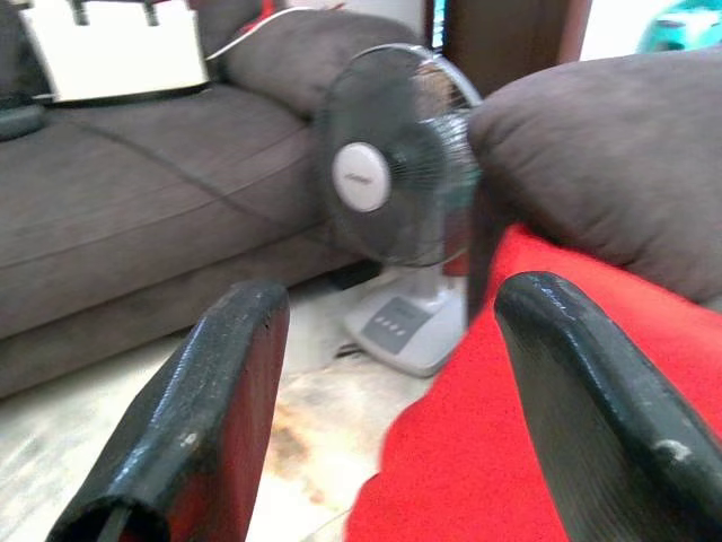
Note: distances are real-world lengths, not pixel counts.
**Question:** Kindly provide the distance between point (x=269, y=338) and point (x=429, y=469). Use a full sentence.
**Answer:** The distance from point (x=269, y=338) to point (x=429, y=469) is 0.379 m.

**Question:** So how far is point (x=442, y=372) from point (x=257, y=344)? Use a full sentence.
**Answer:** In the real scene, point (x=442, y=372) and point (x=257, y=344) are separated by 0.382 m, point to point.

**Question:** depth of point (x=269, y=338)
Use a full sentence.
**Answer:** The distance between the lens and point (x=269, y=338) is 0.084 m.

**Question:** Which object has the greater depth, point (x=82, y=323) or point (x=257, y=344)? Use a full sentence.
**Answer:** In this photo, of point (x=82, y=323) and point (x=257, y=344), the more distant one is point (x=82, y=323).

